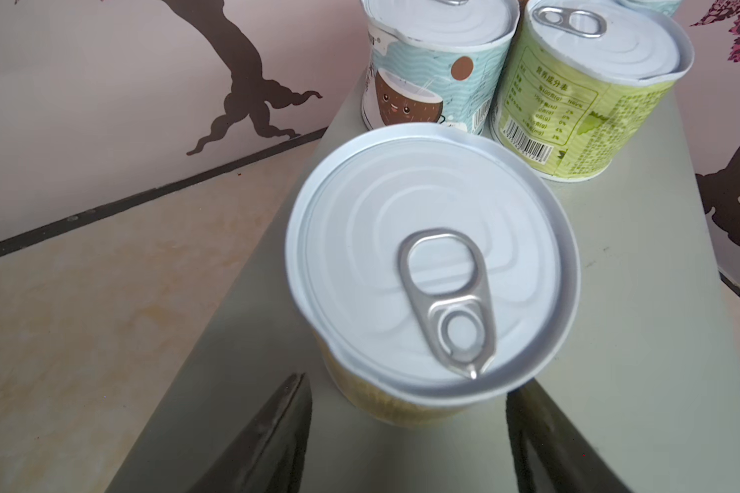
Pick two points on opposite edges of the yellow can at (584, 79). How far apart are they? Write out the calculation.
Real size ≈ 7.1 cm
Opposite edges: (521, 27), (640, 126)
Apparent size = √((640 - 521)² + (126 - 27)²) = 155 px
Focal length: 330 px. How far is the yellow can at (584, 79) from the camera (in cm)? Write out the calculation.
Depth = focal length · real size / apparent size = 330 · 7.1 / 155 = 15.1 cm
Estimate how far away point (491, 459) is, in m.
0.112
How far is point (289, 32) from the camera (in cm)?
54.4
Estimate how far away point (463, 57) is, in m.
0.140
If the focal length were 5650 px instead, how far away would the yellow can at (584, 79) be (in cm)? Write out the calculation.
Depth = focal length · real size / apparent size = 5650 · 7.1 / 155 = 258.8 cm
